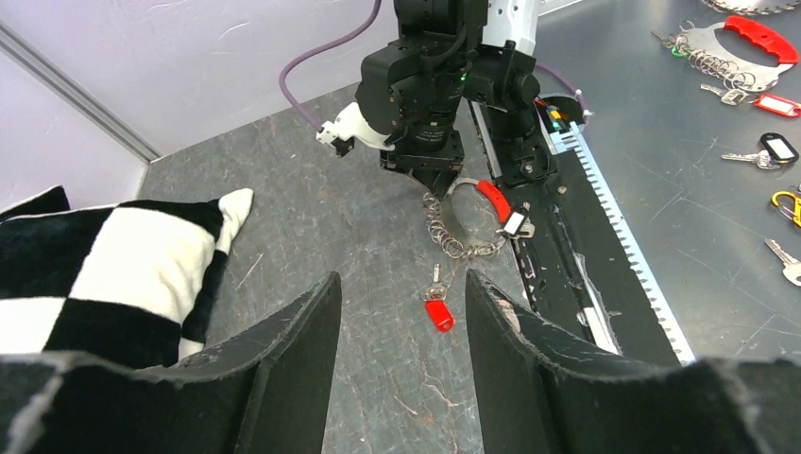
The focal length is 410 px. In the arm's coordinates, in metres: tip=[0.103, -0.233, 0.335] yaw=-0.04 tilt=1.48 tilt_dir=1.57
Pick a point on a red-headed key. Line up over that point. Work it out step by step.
Red-headed key: at (437, 311)
Spot straight below the gripper: (519, 418)
Gap right in the image ≈ -0.077 m
Gap up in the image ≈ 0.122 m
Image right, in the arm's axes = (cos(yaw), sin(yaw)) = (cos(-0.04), sin(-0.04)) = (0.999, -0.040)
Image up, in the arm's axes = (-sin(yaw), cos(yaw)) = (0.040, 0.999)
Move = gap right × image right + gap up × image up = -0.077 × (0.999, -0.040) + 0.122 × (0.040, 0.999) = (-0.072, 0.125) m
Goal = tip + move = (0.103, -0.233) + (-0.072, 0.125) = (0.031, -0.108) m
Length of the move = √((-0.072)² + 0.125²) = 0.144 m
Lined up already (within 0.02 m)? 0.144 ≥ 0.02, so no
